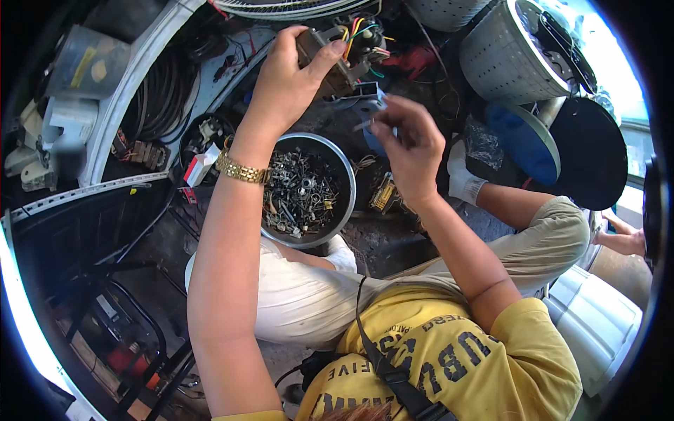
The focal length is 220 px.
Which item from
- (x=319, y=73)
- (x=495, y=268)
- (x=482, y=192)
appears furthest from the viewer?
(x=482, y=192)

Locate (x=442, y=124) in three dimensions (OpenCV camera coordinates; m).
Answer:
(0.363, -0.278, 0.586)

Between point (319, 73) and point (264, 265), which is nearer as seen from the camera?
point (319, 73)

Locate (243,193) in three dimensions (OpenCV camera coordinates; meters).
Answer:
(-0.073, -0.015, 0.176)

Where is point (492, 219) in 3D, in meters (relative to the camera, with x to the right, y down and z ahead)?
(0.588, 0.030, 0.621)

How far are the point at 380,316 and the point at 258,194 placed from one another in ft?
0.846

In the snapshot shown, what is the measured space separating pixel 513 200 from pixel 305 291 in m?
0.473

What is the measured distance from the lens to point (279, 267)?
283mm

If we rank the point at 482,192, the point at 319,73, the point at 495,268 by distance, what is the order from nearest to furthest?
the point at 319,73
the point at 495,268
the point at 482,192

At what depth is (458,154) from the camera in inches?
20.50

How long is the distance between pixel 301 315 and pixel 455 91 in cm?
72.0

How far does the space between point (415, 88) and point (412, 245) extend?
1.645 feet

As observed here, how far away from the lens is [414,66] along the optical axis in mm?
486

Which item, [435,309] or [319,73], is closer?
[319,73]

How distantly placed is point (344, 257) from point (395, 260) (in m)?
0.235

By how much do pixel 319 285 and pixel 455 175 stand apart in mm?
444

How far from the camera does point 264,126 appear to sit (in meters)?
0.168

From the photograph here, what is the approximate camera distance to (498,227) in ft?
2.037

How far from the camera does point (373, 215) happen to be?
2.094ft

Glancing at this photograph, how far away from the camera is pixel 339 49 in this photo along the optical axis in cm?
16.8

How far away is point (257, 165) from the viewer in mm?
179

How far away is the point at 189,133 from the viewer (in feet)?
1.732
